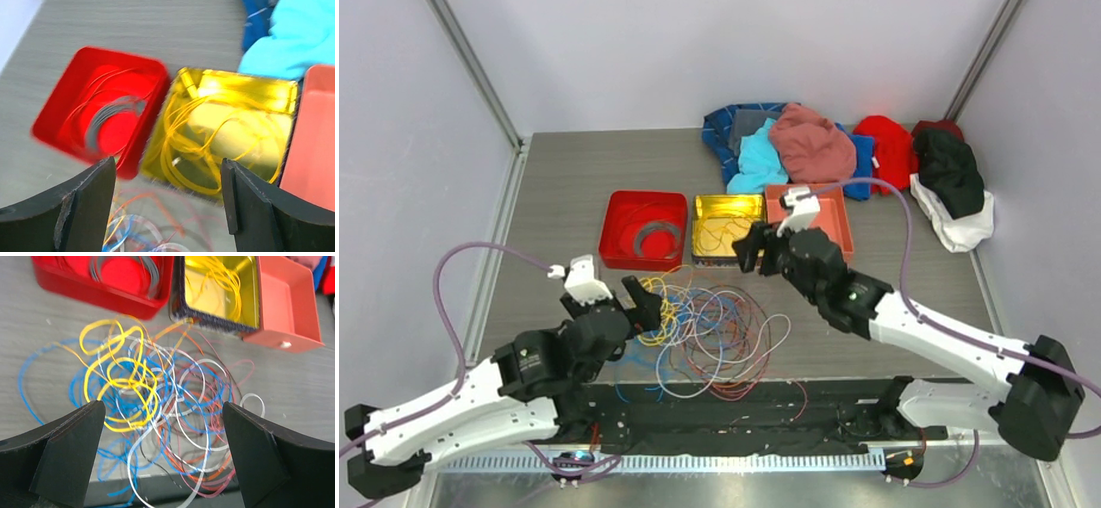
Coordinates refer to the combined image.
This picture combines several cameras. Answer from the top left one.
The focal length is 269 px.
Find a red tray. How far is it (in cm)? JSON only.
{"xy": [118, 136], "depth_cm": 44.0}
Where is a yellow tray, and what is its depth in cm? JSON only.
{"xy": [240, 84], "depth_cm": 36.8}
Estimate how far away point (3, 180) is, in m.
0.485
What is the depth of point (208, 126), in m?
0.395
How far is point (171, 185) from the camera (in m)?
0.335
